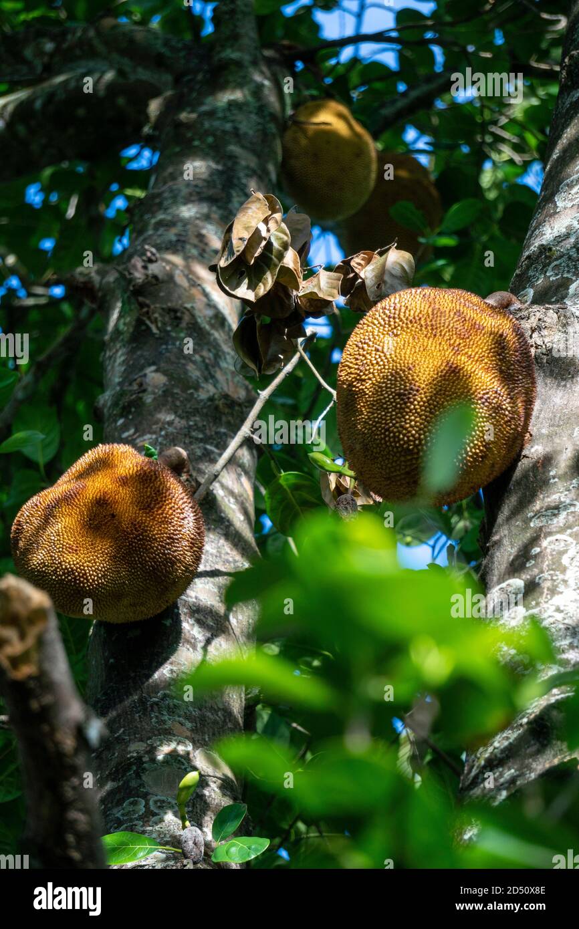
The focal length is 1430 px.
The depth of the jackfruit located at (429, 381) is 6.0 feet.
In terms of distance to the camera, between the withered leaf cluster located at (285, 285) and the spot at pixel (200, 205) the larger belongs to the spot at pixel (200, 205).
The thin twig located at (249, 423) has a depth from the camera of 7.2 feet.
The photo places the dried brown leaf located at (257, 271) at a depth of 7.3 feet.
